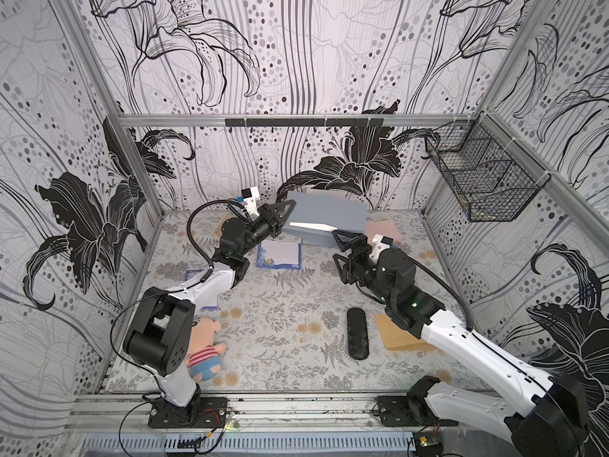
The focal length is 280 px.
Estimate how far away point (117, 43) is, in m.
0.78
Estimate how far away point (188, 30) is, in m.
0.76
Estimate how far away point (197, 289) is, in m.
0.54
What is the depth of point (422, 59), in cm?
81.7
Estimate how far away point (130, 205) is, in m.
1.05
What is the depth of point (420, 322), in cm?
52.6
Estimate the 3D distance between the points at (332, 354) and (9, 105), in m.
0.98
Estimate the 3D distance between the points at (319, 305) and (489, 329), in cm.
54.8
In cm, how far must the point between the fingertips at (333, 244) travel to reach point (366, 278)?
14.6
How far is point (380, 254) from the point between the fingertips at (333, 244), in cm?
18.6
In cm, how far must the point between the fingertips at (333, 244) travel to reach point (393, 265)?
21.6
